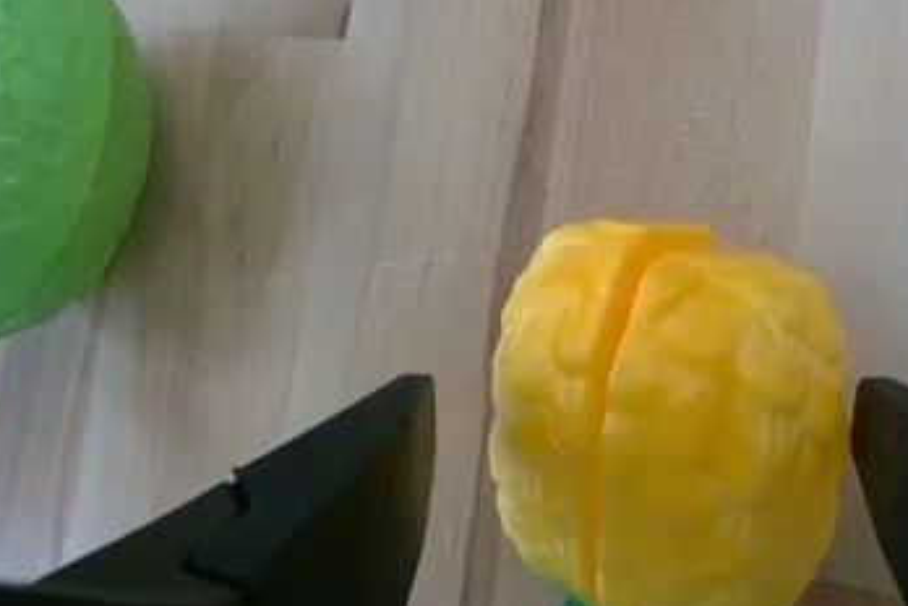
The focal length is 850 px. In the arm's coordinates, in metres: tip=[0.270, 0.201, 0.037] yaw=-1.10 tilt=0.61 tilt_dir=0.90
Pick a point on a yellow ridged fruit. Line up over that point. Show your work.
Yellow ridged fruit: pixel (671, 356)
Going straight down, the gripper lands at: (648, 410)
Gap right in the image: about 0.005 m
Gap up in the image: about 0.005 m
Image right, in the arm's axes = (cos(yaw), sin(yaw)) = (cos(-1.10), sin(-1.10)) = (0.454, -0.891)
Image up, in the arm's axes = (-sin(yaw), cos(yaw)) = (0.891, 0.454)
Move = gap right * image right + gap up * image up = 0.005 * (0.454, -0.891) + 0.005 * (0.891, 0.454) = (0.007, -0.002) m
Target = tip + move = (0.270, 0.201) + (0.007, -0.002) = (0.277, 0.199) m
Length of the move = sqrt(0.007^2 + (-0.002)^2) = 0.007 m
Lined up before moving (within 0.02 m)? 0.007 < 0.02, so yes
